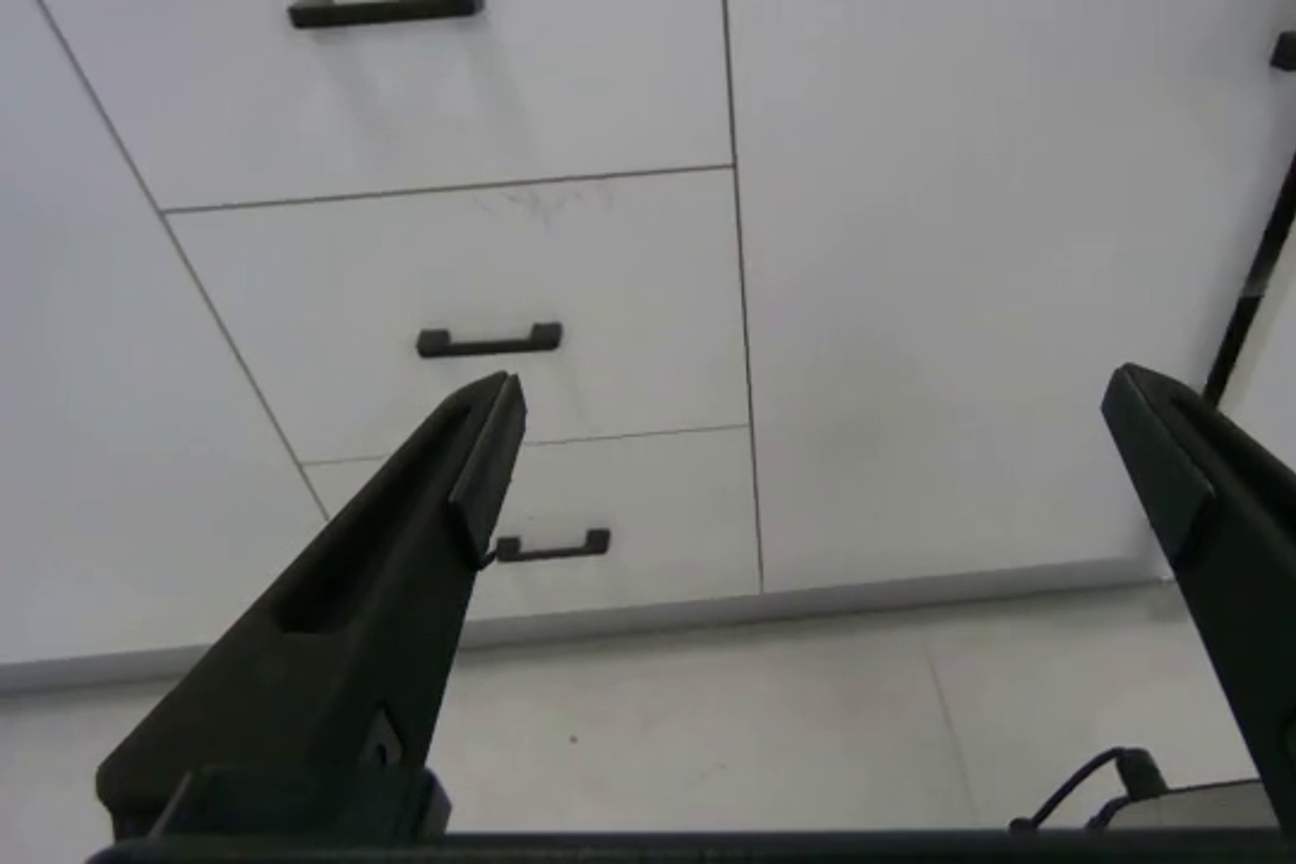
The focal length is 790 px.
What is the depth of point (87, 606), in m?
0.708
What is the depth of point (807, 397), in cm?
62.4
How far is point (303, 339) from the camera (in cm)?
55.9
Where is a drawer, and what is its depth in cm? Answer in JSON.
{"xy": [543, 87], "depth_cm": 46.7}
